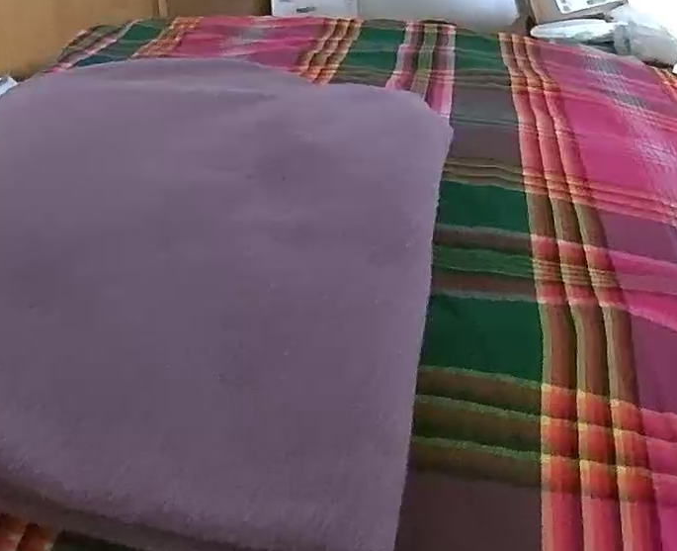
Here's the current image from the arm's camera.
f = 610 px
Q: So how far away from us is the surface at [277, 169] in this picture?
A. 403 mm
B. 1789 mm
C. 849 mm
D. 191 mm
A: D
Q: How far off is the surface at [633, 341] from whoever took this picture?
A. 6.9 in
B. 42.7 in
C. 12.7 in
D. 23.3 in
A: A
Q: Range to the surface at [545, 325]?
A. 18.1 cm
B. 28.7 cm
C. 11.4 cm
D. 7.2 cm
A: A
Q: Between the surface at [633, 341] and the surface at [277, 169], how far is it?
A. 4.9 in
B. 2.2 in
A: A
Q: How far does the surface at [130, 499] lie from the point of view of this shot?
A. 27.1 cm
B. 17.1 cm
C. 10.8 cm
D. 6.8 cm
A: C
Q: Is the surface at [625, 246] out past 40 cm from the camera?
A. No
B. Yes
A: A
